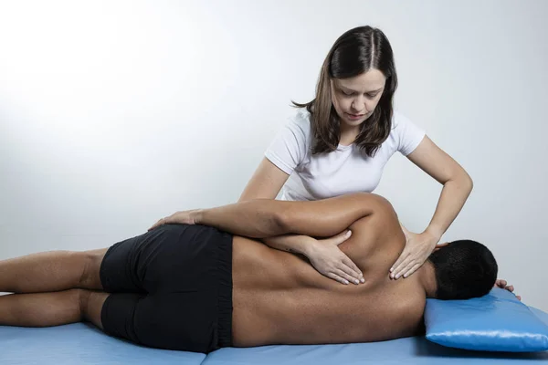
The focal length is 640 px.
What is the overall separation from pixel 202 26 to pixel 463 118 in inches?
60.8

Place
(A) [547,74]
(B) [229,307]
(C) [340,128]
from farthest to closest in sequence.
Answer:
(A) [547,74], (C) [340,128], (B) [229,307]

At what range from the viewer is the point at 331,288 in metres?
1.99

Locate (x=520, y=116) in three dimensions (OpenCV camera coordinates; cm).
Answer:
(132, -36, 345)

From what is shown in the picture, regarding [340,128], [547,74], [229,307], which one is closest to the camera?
[229,307]

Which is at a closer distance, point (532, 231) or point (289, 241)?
point (289, 241)

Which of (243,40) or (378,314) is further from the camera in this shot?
(243,40)

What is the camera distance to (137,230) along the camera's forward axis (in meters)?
3.81

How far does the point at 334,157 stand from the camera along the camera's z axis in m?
2.41

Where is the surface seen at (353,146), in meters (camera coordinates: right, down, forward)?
(0.30, -0.14, 2.42)

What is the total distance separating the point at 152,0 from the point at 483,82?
1.93 meters

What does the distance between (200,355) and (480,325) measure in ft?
2.76

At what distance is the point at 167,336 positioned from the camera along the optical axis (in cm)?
199

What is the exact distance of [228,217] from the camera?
207cm

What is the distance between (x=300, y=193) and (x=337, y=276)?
63 cm

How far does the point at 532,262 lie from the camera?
3.50 m

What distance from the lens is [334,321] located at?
6.60 ft

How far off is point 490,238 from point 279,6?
1737 mm

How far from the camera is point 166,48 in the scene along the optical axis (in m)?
3.72

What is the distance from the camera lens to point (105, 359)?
74.5 inches

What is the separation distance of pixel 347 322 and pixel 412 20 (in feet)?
6.65

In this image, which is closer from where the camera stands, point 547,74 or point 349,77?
point 349,77

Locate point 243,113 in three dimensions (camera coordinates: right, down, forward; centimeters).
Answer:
(-17, -39, 359)
